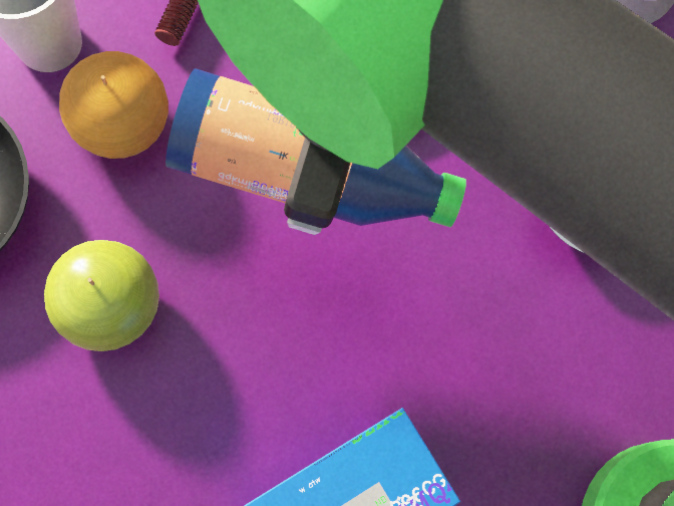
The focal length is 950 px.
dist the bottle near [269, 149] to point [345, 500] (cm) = 21
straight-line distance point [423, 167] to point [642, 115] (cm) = 28
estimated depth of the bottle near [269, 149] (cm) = 52
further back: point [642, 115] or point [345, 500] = point [345, 500]
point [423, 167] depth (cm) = 55
